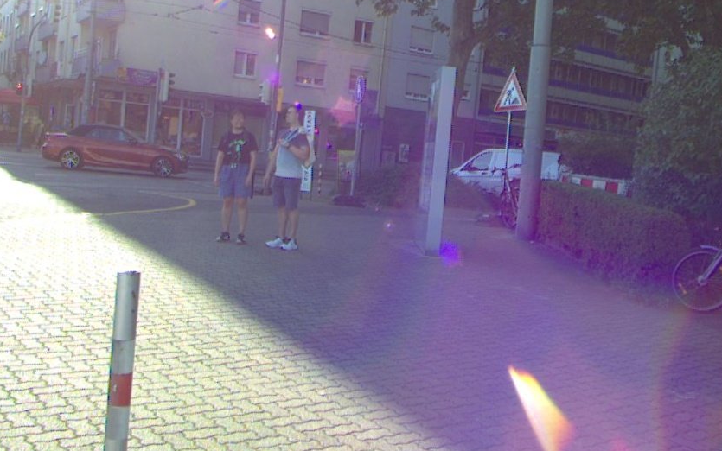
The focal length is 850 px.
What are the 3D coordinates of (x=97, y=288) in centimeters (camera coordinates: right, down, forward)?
(-224, 51, 726)

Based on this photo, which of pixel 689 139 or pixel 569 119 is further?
pixel 569 119

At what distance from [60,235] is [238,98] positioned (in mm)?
36613

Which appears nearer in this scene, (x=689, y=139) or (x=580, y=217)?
(x=689, y=139)

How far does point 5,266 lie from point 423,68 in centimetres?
4588

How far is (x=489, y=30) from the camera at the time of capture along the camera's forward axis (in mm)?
23669

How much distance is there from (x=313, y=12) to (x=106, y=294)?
4230 centimetres

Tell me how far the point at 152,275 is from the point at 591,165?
8.59 meters

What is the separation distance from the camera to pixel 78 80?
44484 mm

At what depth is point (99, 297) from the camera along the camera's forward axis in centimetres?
694

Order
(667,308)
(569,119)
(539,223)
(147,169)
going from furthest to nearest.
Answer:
(569,119), (147,169), (539,223), (667,308)

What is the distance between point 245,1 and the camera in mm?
45694

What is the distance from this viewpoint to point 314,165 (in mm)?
10528

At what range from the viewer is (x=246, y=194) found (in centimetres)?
1069

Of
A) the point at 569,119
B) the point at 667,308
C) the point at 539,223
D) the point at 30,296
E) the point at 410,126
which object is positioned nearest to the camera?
the point at 30,296

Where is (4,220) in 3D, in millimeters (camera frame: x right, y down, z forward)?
(-4641, -70, 11104)

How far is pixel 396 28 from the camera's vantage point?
50524 mm

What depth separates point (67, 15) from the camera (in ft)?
157

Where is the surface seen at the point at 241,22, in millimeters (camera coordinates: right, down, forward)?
(-6488, -10616, 45945)

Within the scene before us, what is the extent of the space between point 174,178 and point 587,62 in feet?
140

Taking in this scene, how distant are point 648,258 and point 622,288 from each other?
1.94 ft

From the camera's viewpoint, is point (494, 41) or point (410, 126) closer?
point (494, 41)

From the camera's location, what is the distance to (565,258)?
12.2m
